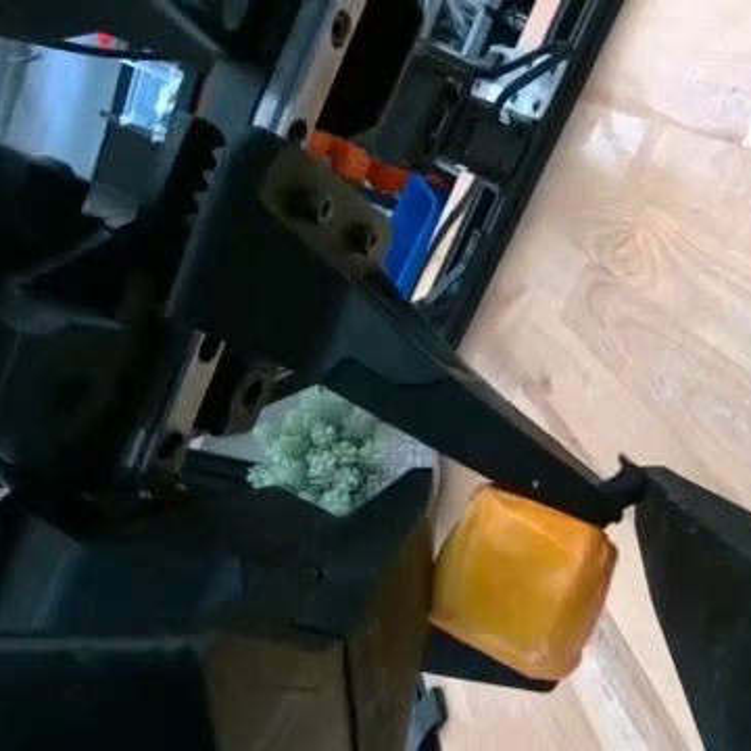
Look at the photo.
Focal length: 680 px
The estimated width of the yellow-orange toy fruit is 0.025 m.
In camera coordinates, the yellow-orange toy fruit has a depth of 0.096 m.
